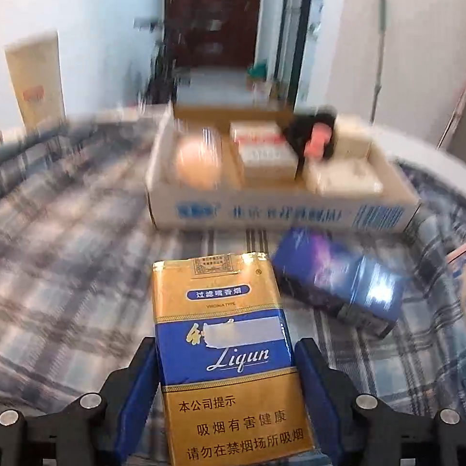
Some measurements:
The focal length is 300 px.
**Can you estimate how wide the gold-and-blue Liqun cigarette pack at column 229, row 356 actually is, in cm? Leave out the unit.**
4.9

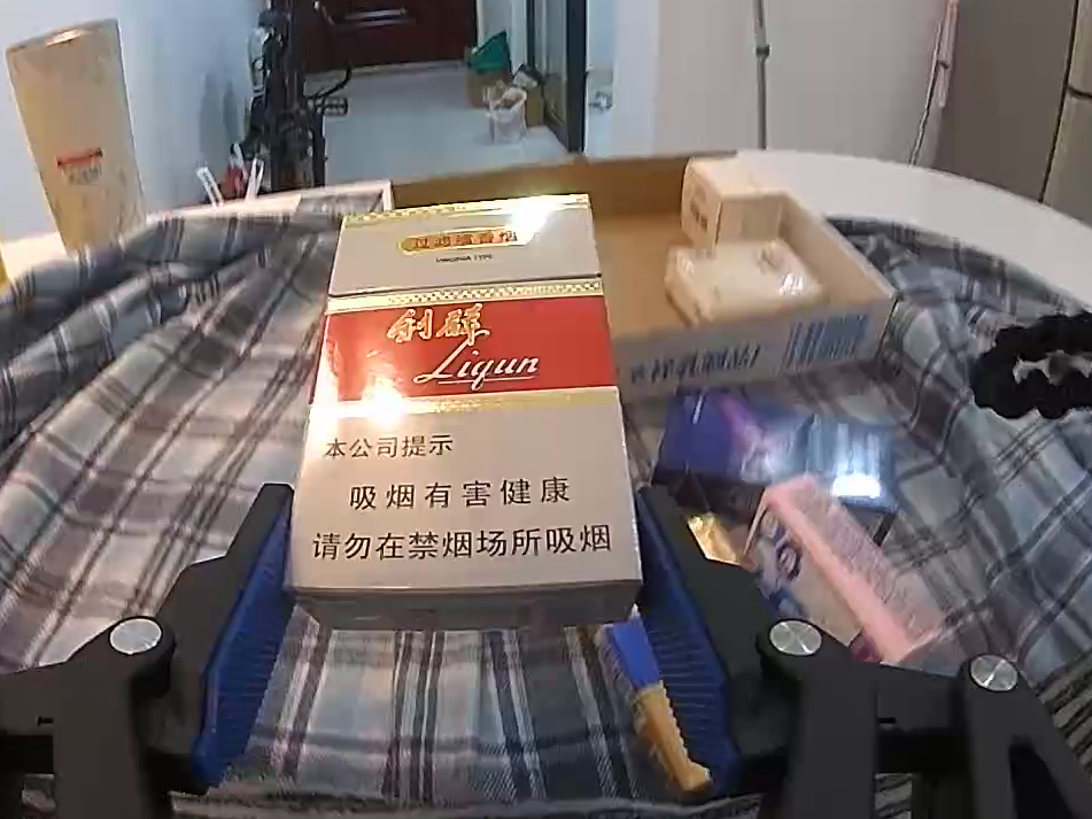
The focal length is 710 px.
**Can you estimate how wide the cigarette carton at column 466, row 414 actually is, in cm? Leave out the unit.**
5.3

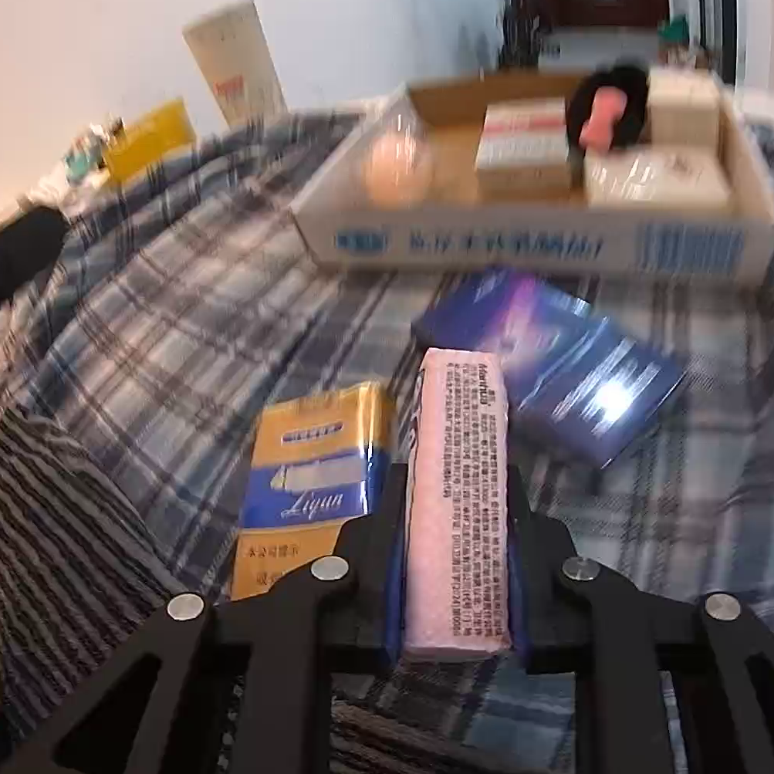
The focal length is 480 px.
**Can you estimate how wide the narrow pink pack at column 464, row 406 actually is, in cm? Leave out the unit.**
2.1

